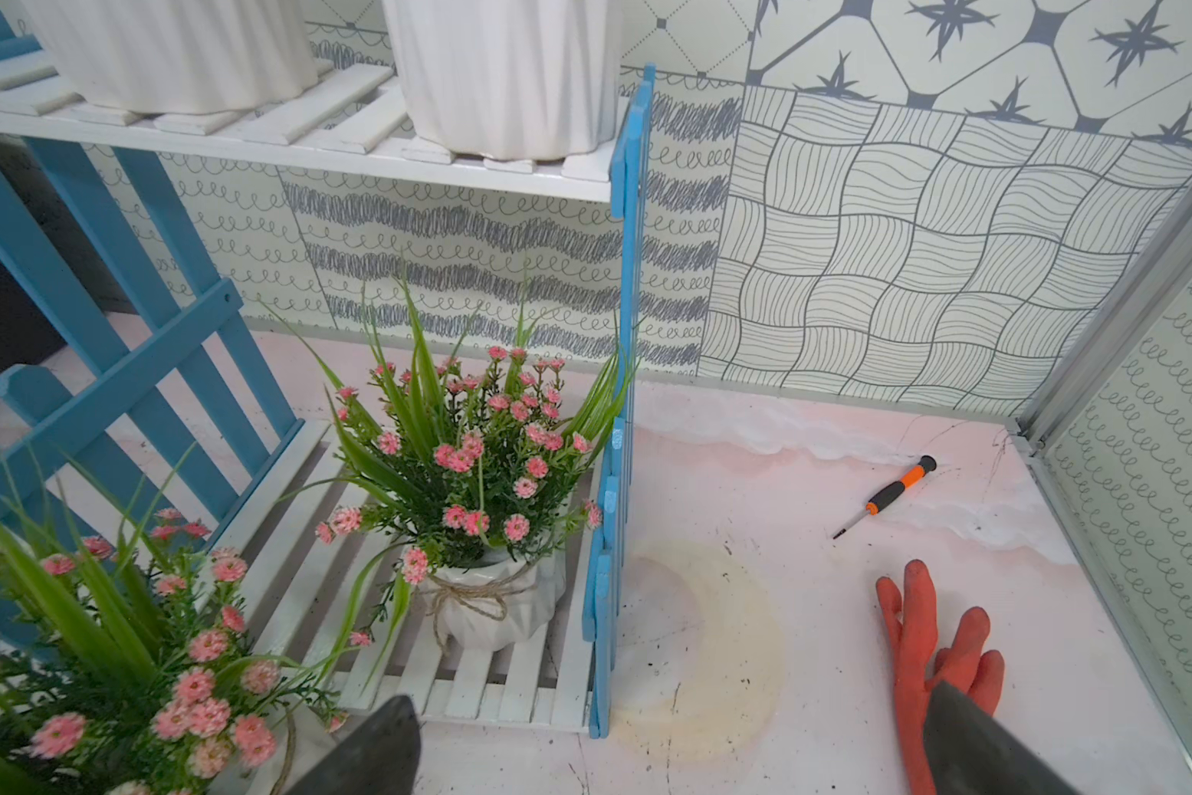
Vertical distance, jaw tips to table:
25.2 cm.
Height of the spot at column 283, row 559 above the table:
2.1 cm.
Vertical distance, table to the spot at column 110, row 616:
13.9 cm.
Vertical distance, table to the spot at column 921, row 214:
18.5 cm.
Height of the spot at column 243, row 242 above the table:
7.5 cm.
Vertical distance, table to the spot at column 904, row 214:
18.4 cm.
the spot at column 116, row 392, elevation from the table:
13.7 cm.
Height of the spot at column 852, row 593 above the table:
0.0 cm.
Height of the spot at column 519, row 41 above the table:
31.4 cm.
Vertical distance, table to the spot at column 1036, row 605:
0.0 cm.
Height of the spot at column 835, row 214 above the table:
17.6 cm.
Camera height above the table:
35.4 cm.
